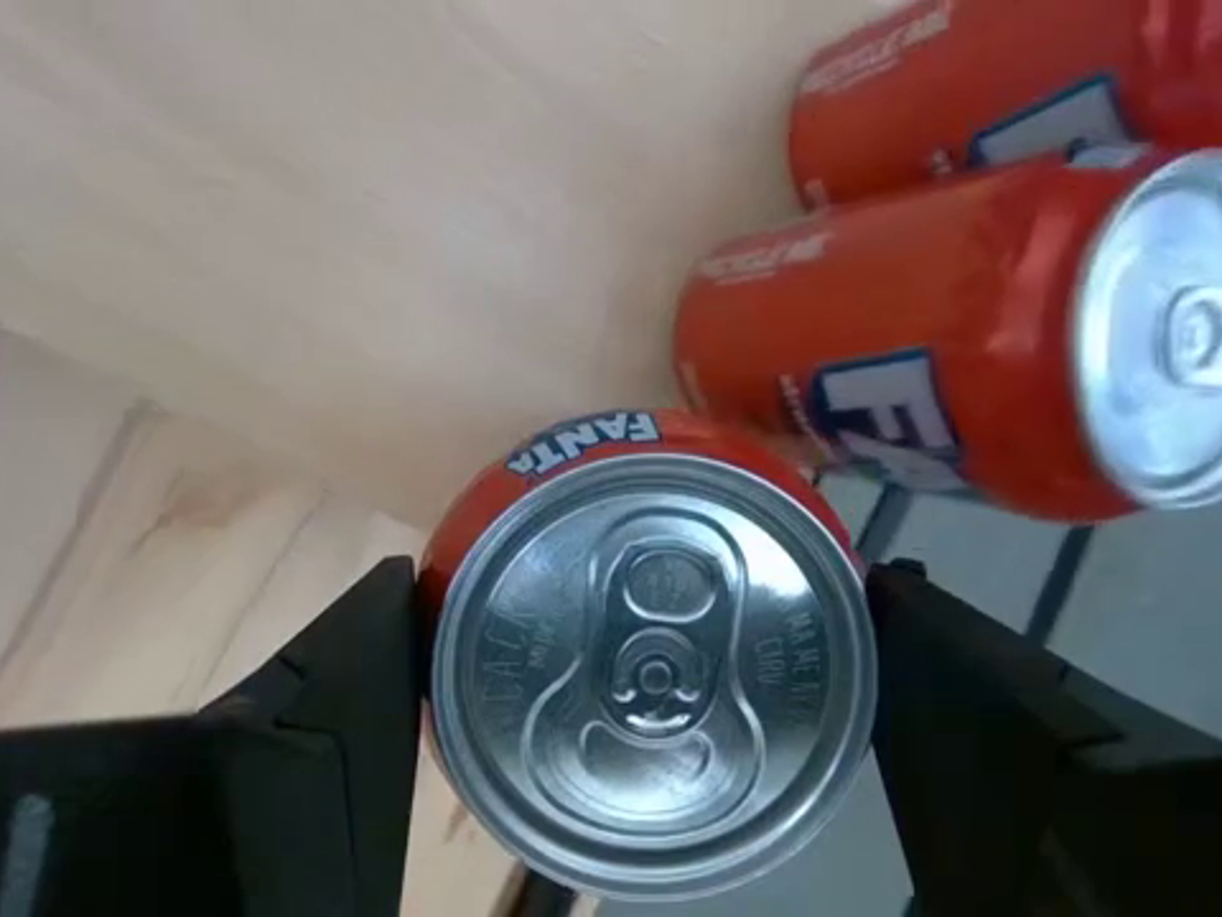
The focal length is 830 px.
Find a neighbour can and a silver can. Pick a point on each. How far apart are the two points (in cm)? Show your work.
Neighbour can: pixel (968, 85), depth ≈ 17.3 cm
Silver can: pixel (1202, 281), depth ≈ 12.8 cm
Difference across the image ≈ 5.3 cm
Depth difference = 17.3 - 12.8 = 4.5 cm
Distance = sqrt(difference across the image^2 + depth difference^2) = sqrt(5.3^2 + 4.5^2) = 7.0 cm
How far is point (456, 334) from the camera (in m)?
0.210
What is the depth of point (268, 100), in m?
0.189
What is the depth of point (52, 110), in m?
0.173
